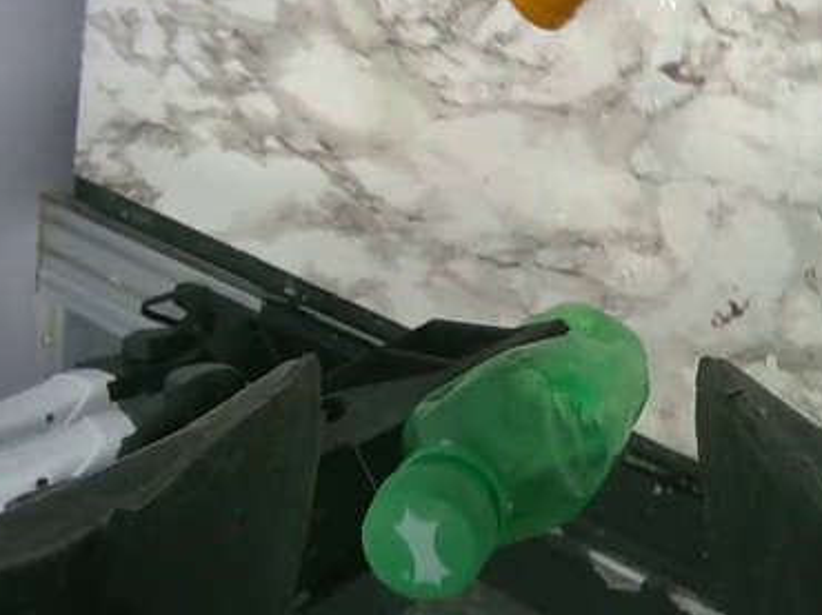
The green bottle at column 516, row 442 or the green cap at column 432, row 520, which is larger in reality? Format: JSON
Answer: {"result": "green bottle"}
What is the camera-frame offset (left/right, up/down, forward/back) of the green bottle at column 516, row 442 relative to the green cap at column 432, row 520? [cm] Positive means right and down and forward. Format: JSON
Answer: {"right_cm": 1.8, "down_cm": -1.1, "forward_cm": 3.3}
